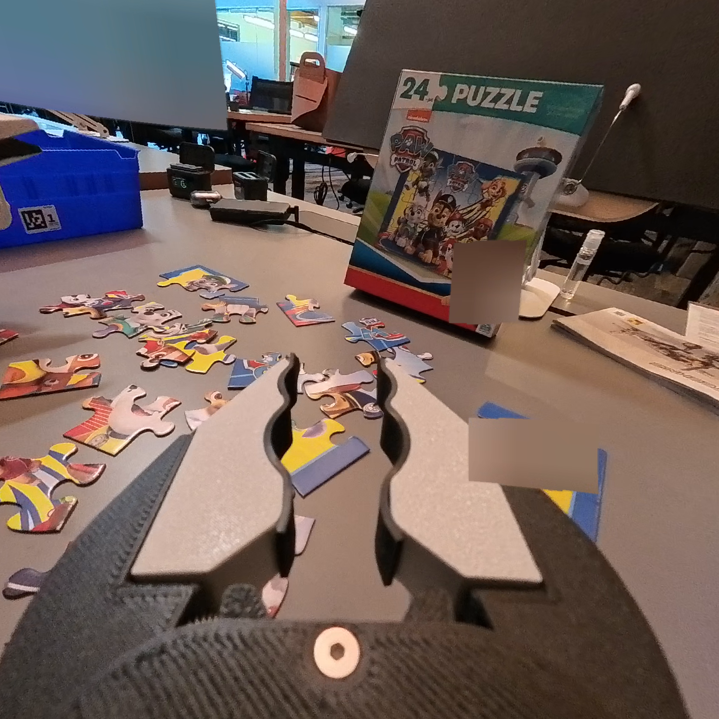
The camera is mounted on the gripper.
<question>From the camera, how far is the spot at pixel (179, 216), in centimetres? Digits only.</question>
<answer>65.5</answer>
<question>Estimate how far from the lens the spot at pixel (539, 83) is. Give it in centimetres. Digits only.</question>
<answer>34.8</answer>
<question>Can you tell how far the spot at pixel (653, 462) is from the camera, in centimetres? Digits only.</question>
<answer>27.6</answer>
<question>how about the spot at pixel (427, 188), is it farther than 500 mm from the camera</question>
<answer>no</answer>
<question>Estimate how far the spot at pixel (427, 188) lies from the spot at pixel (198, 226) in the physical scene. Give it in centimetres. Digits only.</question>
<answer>40.0</answer>
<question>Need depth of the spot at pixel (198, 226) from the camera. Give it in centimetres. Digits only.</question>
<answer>62.2</answer>
